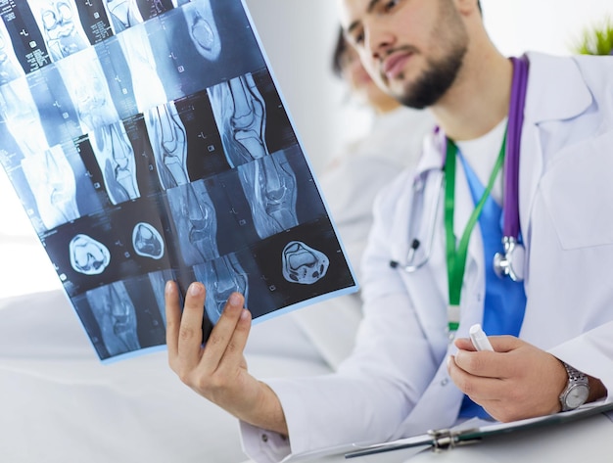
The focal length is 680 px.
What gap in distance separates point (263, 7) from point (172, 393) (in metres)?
2.48

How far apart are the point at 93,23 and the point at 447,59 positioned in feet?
2.37

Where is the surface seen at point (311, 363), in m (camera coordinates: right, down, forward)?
(0.01, 0.27, 1.40)

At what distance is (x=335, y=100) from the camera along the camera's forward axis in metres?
3.44

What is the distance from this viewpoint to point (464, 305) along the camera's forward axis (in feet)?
3.93

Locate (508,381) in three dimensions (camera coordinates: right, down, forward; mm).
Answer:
(242, 180, 810)

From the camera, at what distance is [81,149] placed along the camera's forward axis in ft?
2.98

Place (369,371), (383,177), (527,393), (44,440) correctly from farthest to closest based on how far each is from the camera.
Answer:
(383,177), (369,371), (44,440), (527,393)

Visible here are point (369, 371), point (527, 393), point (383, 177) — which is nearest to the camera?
point (527, 393)

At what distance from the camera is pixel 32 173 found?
0.94m

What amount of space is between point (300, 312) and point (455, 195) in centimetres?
44

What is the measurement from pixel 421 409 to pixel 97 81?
0.73 metres

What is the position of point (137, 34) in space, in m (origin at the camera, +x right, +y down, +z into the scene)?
(-0.21, -0.25, 0.84)

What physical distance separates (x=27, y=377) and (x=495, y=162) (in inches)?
35.1

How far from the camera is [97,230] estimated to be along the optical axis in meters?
0.92

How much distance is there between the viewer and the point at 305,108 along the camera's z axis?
3410mm

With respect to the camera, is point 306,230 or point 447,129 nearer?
point 306,230

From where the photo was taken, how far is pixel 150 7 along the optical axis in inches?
32.6

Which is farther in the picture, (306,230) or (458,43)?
(458,43)

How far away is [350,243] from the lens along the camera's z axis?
5.90 ft

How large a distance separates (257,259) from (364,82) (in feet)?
5.68

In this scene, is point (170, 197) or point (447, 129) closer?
point (170, 197)

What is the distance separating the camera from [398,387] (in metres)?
1.21
